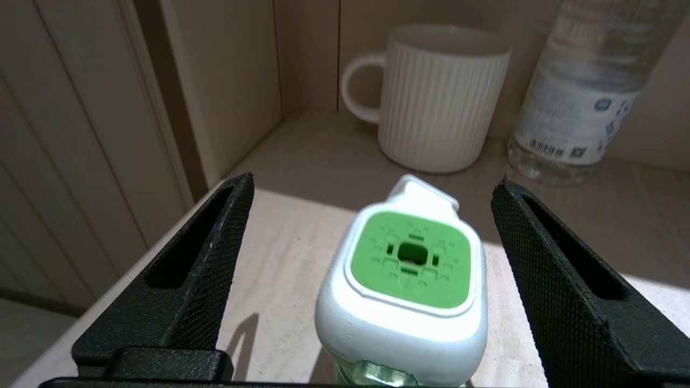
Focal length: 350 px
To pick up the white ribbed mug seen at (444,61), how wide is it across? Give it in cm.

11.6

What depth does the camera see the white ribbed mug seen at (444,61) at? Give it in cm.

22.4

